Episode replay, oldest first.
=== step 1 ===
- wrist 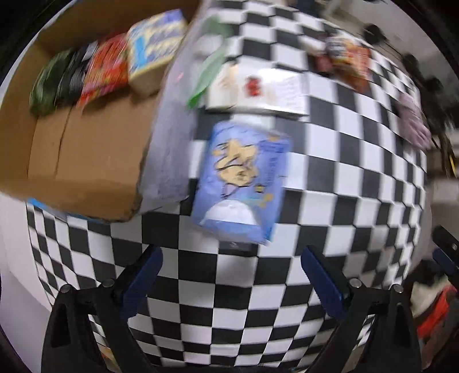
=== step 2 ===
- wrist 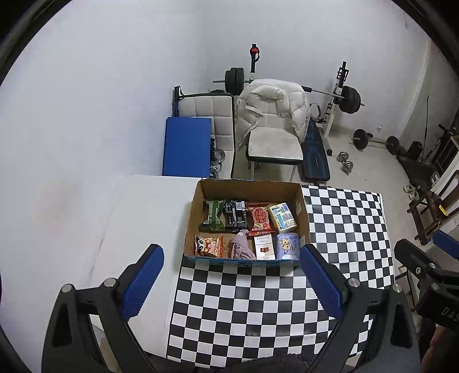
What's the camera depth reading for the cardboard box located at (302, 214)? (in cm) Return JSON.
{"result_cm": 50.4}
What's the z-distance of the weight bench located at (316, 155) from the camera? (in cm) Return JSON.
{"result_cm": 161.7}
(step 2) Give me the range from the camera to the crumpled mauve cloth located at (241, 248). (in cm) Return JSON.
{"result_cm": 49.1}
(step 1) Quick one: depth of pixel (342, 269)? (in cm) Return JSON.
{"result_cm": 19.3}
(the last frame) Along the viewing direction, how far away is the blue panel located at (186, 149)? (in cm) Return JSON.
{"result_cm": 105.7}
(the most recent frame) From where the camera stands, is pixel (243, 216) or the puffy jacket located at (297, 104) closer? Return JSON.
{"result": "pixel (243, 216)"}
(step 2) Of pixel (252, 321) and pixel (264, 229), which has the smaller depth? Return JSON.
{"result": "pixel (252, 321)"}
